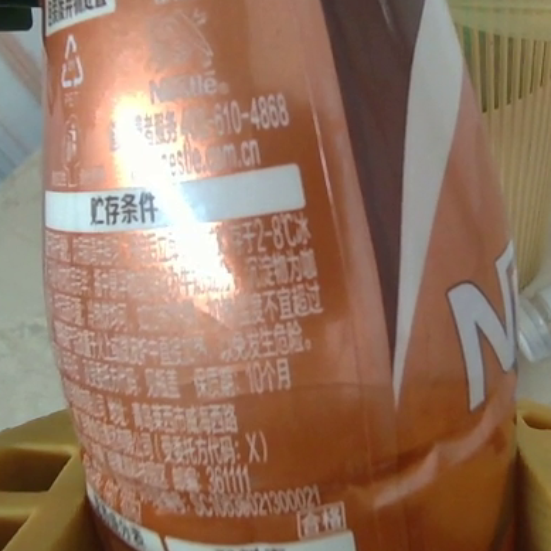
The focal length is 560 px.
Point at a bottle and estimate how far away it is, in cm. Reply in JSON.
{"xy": [285, 350], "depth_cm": 5.3}
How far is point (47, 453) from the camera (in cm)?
7.1
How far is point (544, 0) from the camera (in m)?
0.209
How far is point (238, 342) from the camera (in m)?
0.053
